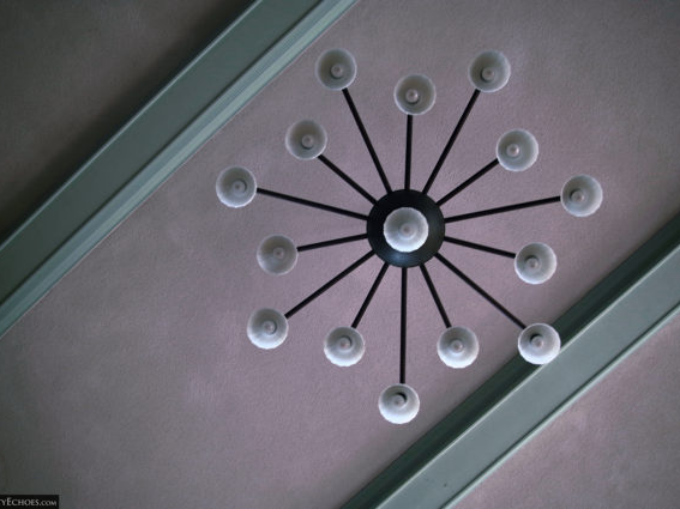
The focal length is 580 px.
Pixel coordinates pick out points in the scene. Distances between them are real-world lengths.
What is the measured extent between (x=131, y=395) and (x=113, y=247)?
844 mm

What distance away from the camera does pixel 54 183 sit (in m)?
2.98

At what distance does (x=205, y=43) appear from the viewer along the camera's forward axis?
2.82m

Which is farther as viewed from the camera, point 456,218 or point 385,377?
point 385,377

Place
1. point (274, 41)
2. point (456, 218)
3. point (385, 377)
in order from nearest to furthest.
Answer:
point (456, 218), point (274, 41), point (385, 377)

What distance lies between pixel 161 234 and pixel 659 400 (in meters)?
2.82

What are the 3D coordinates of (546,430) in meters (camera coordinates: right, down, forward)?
(1.12, 0.95, 3.13)

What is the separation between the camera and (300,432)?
3.27m

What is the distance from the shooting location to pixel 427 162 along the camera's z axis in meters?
3.02

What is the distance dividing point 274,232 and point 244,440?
1.19 metres

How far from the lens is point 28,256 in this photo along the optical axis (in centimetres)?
296

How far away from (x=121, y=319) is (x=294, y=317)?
3.09ft

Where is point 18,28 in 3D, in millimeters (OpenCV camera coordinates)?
(-1538, -1085, 2769)

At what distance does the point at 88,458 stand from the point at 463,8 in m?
3.15

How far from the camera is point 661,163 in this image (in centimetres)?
297

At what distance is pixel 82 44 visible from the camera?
281 centimetres

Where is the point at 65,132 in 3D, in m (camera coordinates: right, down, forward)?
(-1.38, -0.61, 2.91)

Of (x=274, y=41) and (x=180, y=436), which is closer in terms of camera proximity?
(x=274, y=41)

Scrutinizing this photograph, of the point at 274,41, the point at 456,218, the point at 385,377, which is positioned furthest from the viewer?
the point at 385,377

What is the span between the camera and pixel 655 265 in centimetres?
296

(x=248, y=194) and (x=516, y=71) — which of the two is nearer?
(x=248, y=194)

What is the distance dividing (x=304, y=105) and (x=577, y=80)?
4.55ft

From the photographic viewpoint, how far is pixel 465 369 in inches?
126
